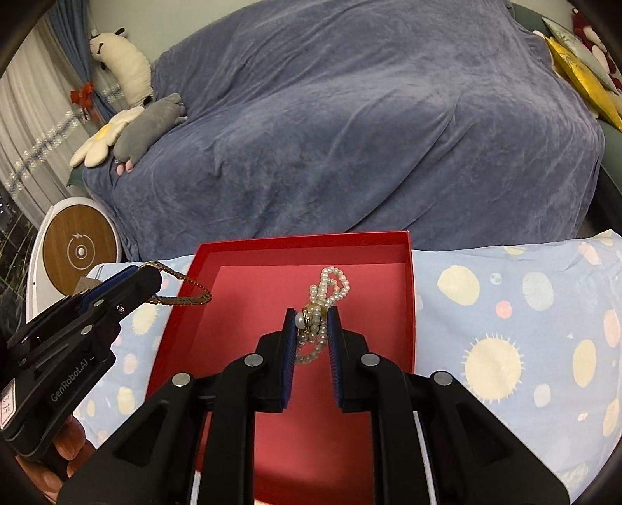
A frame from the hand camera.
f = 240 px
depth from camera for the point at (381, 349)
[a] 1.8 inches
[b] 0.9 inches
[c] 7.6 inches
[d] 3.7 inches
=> [c]
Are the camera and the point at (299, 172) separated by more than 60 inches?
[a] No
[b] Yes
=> [a]
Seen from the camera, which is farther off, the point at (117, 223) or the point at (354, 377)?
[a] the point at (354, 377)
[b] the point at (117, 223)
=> [b]
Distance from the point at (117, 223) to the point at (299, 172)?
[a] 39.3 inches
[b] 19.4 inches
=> [a]
